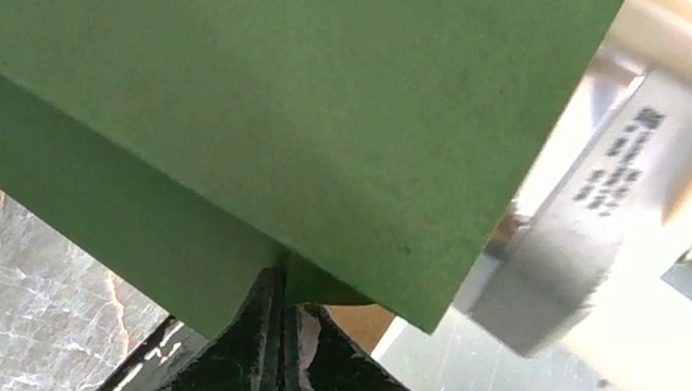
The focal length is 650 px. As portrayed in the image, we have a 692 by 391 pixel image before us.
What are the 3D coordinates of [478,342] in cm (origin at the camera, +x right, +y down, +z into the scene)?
(9.9, 11.1, 49.9)

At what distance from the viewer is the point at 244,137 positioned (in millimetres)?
97

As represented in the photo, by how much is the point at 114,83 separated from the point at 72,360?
246 millimetres

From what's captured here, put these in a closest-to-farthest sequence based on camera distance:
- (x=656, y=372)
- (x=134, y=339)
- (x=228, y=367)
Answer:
(x=228, y=367) < (x=656, y=372) < (x=134, y=339)

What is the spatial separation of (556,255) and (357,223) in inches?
1.13

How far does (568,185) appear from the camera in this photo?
0.323ft

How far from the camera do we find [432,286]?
9.4 centimetres

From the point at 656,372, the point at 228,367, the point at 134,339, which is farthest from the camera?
the point at 134,339

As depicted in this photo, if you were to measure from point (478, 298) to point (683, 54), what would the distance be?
1.95 inches

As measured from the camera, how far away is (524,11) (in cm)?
9.4

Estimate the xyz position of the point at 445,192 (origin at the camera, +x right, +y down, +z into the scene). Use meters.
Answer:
(0.014, 0.000, 0.095)

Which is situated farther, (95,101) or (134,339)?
(134,339)

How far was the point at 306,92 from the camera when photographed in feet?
0.32

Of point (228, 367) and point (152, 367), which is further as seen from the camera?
point (152, 367)

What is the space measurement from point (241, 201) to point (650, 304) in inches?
2.80

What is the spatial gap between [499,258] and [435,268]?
1.1 centimetres

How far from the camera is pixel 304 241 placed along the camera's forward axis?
9.6 cm

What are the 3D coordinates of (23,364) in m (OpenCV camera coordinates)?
(-0.150, 0.079, 0.289)

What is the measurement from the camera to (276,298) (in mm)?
117

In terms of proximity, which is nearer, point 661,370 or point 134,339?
point 661,370

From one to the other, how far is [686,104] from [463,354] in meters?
0.41

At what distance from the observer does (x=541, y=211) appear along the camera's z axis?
97 millimetres

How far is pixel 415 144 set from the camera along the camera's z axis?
95 mm
